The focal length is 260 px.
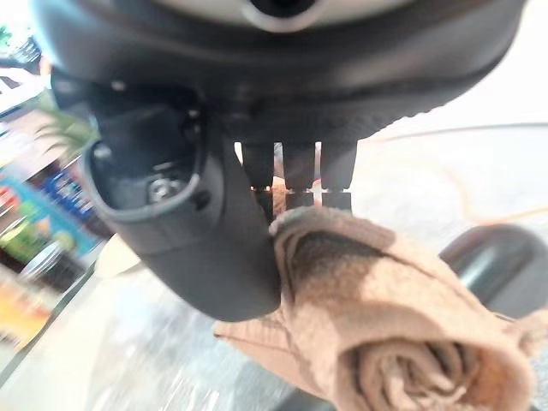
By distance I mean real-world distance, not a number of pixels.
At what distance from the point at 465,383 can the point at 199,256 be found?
7.7 cm

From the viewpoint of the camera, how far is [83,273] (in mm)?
457

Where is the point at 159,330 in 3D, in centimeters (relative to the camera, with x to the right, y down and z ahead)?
(-12.0, 12.5, 27.3)

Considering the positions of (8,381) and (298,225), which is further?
(8,381)

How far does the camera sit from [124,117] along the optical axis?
2.09 inches

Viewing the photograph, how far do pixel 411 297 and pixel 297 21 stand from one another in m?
0.067

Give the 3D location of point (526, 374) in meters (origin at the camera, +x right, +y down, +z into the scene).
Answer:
(0.064, 0.041, 0.064)

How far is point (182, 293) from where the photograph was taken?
75mm

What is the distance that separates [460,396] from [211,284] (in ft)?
0.238

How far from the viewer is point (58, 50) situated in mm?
46

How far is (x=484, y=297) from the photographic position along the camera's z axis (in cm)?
12.9

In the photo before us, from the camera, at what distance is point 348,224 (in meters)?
0.077

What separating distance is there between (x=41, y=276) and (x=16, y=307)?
0.076 m

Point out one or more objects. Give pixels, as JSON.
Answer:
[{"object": "brown cloth", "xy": [384, 317]}]

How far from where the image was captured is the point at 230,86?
0.174 ft

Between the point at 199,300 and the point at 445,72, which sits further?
the point at 199,300

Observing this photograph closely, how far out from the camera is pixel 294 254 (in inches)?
3.34

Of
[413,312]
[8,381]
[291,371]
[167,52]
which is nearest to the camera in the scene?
[167,52]
